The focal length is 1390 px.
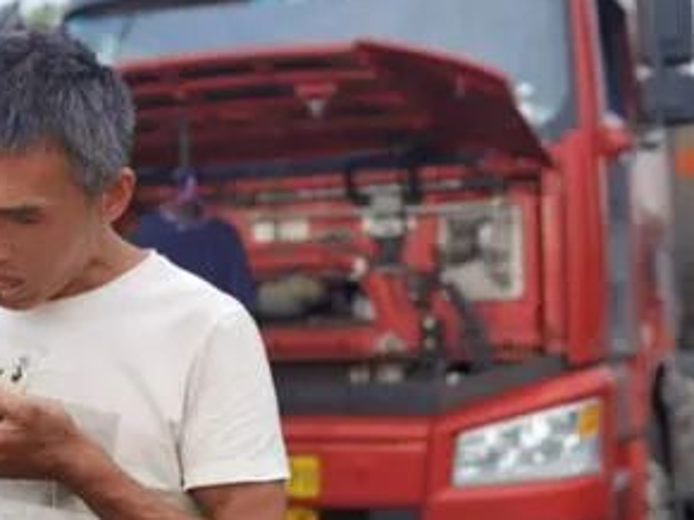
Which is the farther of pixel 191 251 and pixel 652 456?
pixel 652 456

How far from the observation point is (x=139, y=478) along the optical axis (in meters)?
1.82

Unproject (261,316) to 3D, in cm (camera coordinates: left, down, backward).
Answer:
(29, 19, -477)

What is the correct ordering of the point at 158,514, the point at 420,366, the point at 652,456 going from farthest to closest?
the point at 652,456 → the point at 420,366 → the point at 158,514

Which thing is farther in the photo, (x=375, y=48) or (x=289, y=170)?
(x=289, y=170)

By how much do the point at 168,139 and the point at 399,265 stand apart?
930 millimetres

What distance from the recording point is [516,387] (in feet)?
13.7

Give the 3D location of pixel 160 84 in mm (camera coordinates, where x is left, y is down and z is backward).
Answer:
(585, -552, -4344)

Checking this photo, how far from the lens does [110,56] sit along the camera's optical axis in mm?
5107

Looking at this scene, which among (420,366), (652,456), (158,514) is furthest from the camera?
(652,456)

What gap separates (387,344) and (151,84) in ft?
3.72

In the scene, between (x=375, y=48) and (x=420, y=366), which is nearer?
(x=375, y=48)

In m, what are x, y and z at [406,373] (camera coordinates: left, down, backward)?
(-0.20, 0.37, -4.57)

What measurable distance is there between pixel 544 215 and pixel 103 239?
9.24ft

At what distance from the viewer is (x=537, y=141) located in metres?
4.31

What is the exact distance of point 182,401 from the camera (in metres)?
1.82

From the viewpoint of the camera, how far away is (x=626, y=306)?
4895 millimetres

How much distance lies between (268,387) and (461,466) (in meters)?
2.32

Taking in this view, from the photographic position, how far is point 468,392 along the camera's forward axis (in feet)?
13.5

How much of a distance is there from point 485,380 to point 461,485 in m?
0.31

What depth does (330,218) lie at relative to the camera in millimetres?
4753

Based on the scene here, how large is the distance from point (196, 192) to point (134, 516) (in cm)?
307

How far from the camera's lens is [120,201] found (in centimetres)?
190
